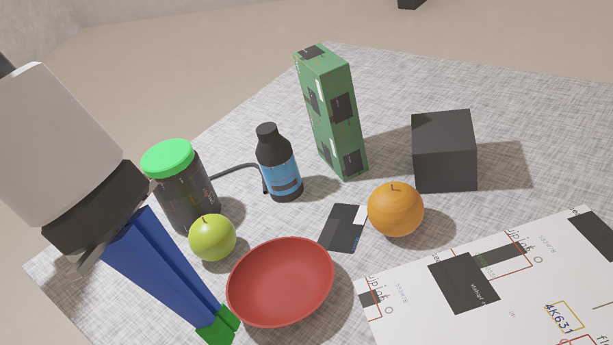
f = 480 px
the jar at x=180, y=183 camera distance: 64.5cm
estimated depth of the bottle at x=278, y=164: 66.8cm
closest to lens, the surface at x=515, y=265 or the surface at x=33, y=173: the surface at x=33, y=173
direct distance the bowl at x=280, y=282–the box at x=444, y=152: 26.2cm
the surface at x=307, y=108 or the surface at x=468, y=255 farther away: the surface at x=307, y=108
